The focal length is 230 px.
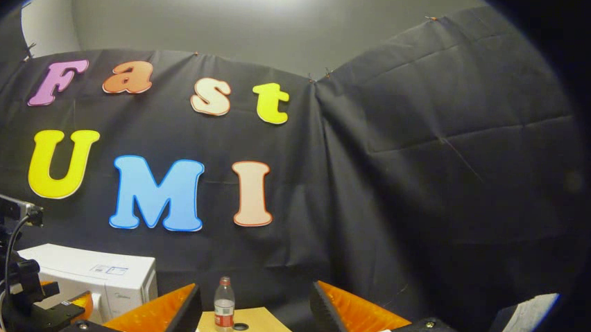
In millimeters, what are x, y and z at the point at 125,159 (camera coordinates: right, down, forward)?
(-612, -51, 638)

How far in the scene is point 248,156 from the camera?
911 millimetres

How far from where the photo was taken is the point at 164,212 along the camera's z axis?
0.667m

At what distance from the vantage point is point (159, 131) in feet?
2.427

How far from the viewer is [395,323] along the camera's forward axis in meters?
0.077

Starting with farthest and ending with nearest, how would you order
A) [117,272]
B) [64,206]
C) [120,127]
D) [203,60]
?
[203,60] > [120,127] > [64,206] > [117,272]

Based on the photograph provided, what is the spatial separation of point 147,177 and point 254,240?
1.634 ft

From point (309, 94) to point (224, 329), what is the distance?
4.124 ft

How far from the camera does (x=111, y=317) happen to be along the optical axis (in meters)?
0.222

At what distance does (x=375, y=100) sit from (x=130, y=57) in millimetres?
1145

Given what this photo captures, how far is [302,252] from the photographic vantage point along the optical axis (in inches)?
33.11

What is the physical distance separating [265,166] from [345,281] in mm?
633

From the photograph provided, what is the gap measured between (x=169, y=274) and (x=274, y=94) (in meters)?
1.031

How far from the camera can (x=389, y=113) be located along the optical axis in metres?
0.769

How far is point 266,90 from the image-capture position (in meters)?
1.066

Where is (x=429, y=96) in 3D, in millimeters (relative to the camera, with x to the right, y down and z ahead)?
(466, -281, 629)

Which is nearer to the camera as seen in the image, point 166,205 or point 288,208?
point 166,205

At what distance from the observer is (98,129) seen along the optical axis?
0.596 metres

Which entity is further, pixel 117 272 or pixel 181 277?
pixel 181 277

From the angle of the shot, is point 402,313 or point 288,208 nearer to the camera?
point 402,313

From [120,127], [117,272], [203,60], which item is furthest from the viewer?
[203,60]

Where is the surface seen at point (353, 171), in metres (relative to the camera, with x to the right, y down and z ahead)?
(0.237, 0.021, 0.882)

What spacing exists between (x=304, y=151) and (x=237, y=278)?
687 millimetres
